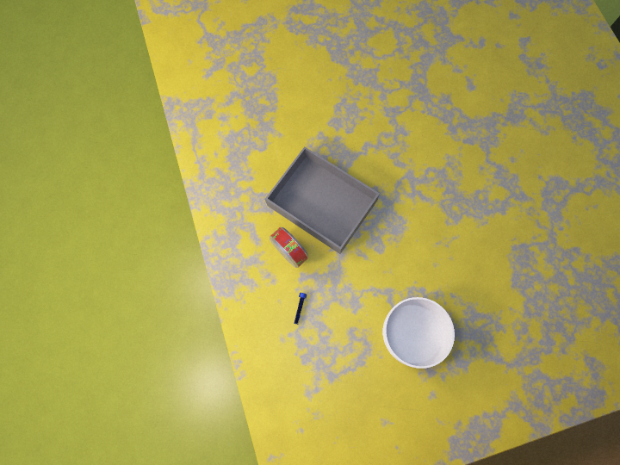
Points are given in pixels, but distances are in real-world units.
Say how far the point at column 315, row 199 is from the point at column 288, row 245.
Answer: About 15.5 centimeters
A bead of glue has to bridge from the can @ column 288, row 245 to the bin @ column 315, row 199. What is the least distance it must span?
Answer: About 3.0 centimeters
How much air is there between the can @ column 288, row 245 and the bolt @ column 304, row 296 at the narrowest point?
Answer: About 5.1 centimeters
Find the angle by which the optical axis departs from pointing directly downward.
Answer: About 16 degrees
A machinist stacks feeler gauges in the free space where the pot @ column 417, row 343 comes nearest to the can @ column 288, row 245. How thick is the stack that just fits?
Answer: About 18.8 centimeters
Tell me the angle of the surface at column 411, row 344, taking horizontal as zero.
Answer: About 0 degrees
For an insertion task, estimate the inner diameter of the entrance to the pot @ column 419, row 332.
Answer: About 12.1 centimeters
